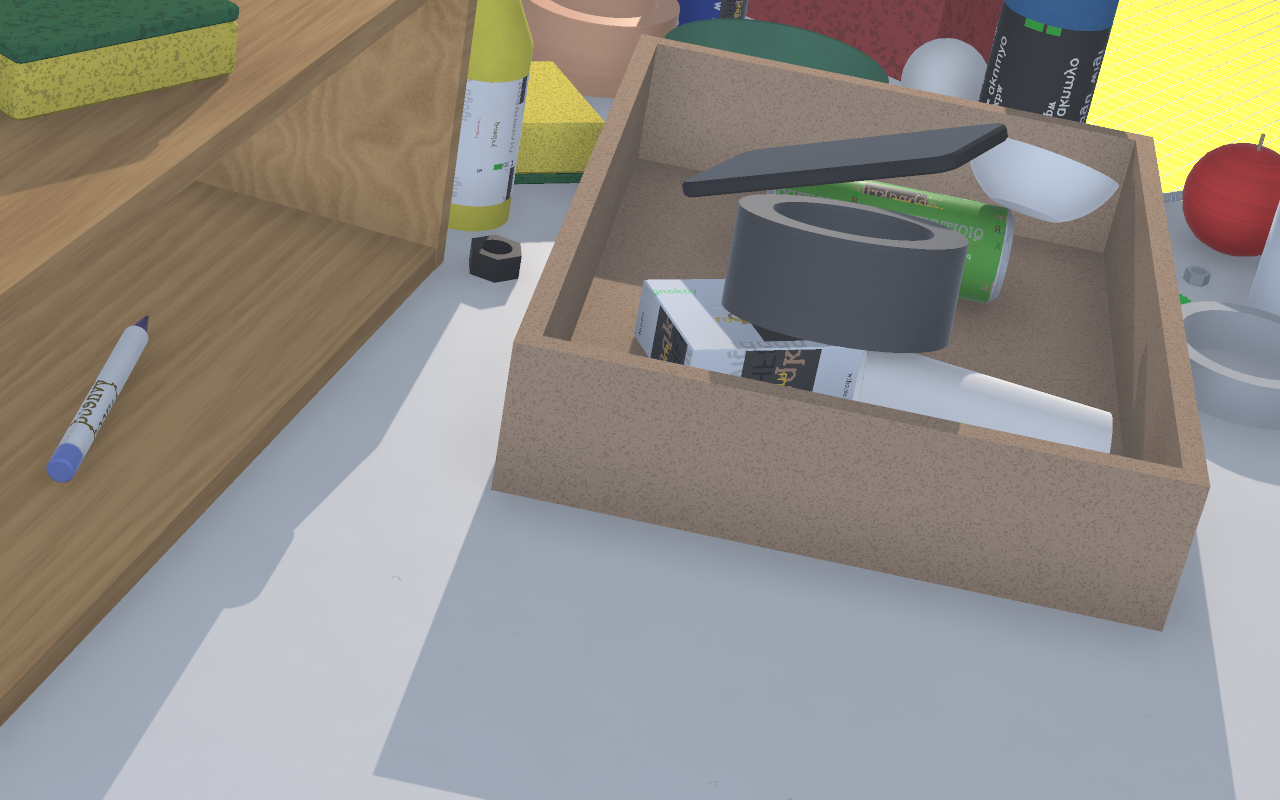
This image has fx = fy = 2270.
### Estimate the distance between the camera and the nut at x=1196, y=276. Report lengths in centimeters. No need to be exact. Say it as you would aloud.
One hundred thirty-one centimetres

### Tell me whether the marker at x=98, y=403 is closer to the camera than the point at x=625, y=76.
Yes

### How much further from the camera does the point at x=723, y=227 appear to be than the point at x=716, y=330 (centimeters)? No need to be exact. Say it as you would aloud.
Eighteen centimetres

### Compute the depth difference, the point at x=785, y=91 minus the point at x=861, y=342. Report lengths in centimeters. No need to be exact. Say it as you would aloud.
Thirty centimetres

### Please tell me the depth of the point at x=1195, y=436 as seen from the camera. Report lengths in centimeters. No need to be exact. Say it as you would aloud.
Ninety-nine centimetres

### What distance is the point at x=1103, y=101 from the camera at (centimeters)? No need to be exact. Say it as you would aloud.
Three hundred forty-eight centimetres

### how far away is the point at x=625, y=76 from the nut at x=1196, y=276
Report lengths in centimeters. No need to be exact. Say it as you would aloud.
Thirty-five centimetres

